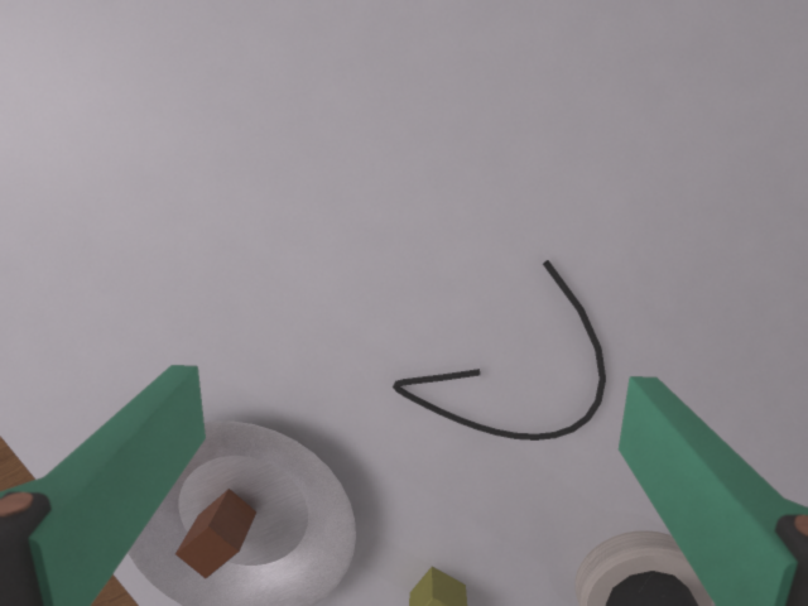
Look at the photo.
tool-frame planar fingertip move to the block at pixel (x=438, y=590): right by 1.8 cm; down by 24.0 cm
the block at pixel (x=216, y=534) side relative to gripper (left/right): left
fingertip-to-plate at pixel (x=282, y=532) distance: 30.4 cm
offset to the spot at (x=296, y=62), gripper frame: left by 6.6 cm; up by 9.9 cm; forward by 20.6 cm
gripper-frame up/down to the block at pixel (x=216, y=534): down by 17.8 cm
